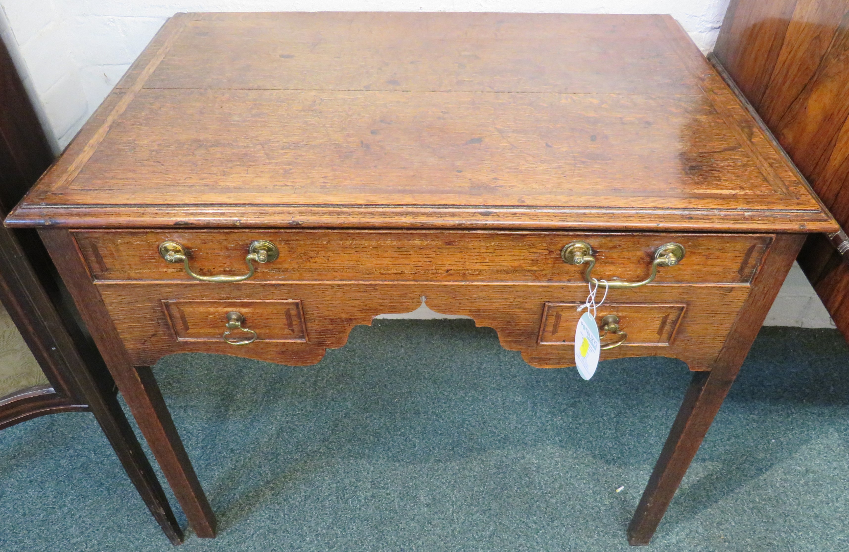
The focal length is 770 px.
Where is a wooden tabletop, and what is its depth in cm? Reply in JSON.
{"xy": [423, 131], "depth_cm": 86.5}
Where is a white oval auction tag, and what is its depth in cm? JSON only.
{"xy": [587, 346], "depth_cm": 84.0}
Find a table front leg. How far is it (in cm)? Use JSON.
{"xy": [712, 389], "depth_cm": 91.6}
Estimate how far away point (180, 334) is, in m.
0.87
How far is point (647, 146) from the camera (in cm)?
84.2
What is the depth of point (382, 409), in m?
1.32
